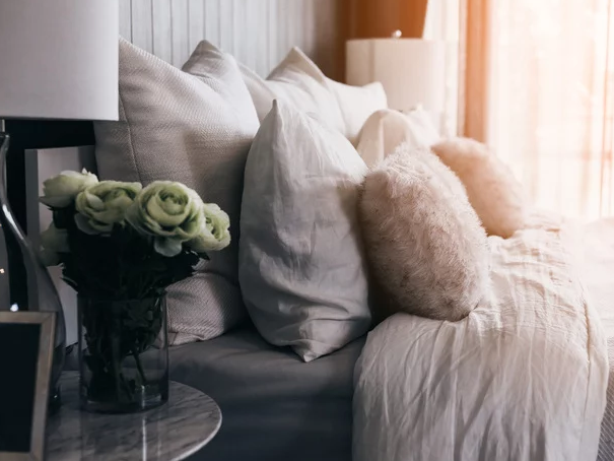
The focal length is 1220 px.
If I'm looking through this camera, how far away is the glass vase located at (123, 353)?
175 cm

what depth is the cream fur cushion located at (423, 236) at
205 cm

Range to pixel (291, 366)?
200 cm

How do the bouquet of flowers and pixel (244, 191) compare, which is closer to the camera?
The bouquet of flowers

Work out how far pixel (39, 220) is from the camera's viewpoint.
199 cm

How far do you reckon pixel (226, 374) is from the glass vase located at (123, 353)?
27 cm

